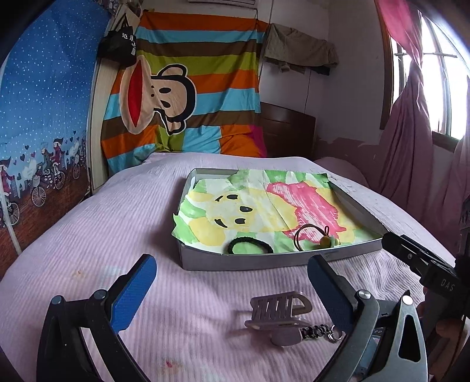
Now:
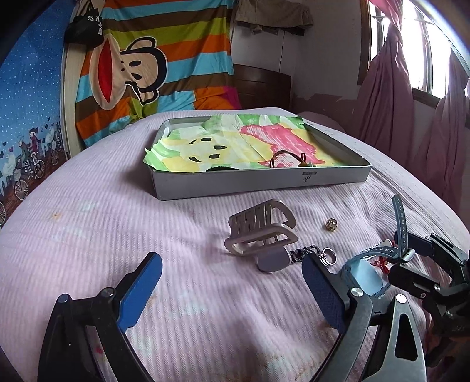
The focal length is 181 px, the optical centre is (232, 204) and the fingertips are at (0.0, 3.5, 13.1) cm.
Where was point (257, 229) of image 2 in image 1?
[277, 319]
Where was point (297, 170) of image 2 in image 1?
[320, 251]
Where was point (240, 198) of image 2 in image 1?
[262, 275]
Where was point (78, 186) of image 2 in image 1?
[102, 242]
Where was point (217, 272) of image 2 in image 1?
[235, 347]
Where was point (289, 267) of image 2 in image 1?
[299, 343]
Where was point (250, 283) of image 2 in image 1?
[262, 357]
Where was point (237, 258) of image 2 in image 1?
[253, 333]
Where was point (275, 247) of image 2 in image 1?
[289, 327]
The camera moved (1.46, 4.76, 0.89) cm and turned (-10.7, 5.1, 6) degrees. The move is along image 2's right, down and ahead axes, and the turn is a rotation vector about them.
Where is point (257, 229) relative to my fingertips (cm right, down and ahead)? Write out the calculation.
Same point in image 1: (277, 319)
Lens distortion: too large to triangulate
Depth ~ 13.5 cm
Right of the camera = (x - centre x) * depth / focal length = (257 - 232) * 13.5 / 181 = 1.9 cm
Down from the camera = (y - centre y) * depth / focal length = (229 - 204) * 13.5 / 181 = 1.9 cm
Offset = (right, down, depth) - fingertips = (1.9, 1.9, 13.5) - (0.0, 3.5, 13.1) = (1.9, -1.6, 0.4) cm
Would closing now pinch that exact spot? maybe
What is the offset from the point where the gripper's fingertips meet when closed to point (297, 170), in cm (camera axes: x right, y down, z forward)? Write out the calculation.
Same point in image 1: (320, 251)
Lens distortion: too large to triangulate
Depth ~ 19.7 cm
Right of the camera ~ 7.5 cm
Down from the camera ~ -3.9 cm
Offset = (right, down, depth) - fingertips = (7.5, -3.9, 19.7) - (0.0, 3.5, 13.1) = (7.5, -7.4, 6.6) cm
Would closing now pinch that exact spot? no
